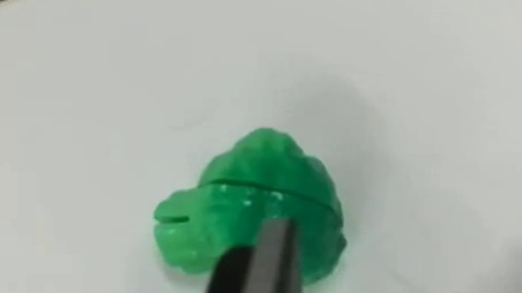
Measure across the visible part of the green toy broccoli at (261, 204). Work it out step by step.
Physical size ≈ 6.0 cm
Endpoints: (167, 197), (342, 211)
Size in pixels = √((342 - 167)² + (211 - 197)²) = 176 px
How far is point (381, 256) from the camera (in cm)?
30.0
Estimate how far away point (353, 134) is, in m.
0.311
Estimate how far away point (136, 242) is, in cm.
31.3
